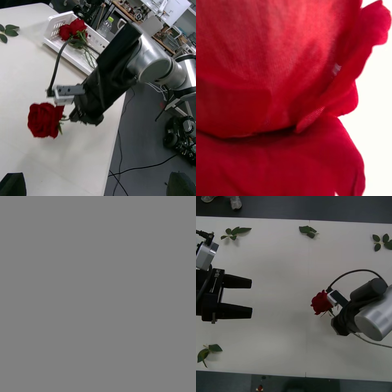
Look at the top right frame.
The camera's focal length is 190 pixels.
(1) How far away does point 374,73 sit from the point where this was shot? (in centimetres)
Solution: 15.9 cm or so.
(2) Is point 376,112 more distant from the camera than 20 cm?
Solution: no
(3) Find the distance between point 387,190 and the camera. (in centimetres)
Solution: I'd say 17.0 cm.
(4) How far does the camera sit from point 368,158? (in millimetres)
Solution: Looks like 167 mm.
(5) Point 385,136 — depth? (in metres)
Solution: That's 0.164 m.
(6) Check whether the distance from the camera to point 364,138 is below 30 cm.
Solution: yes
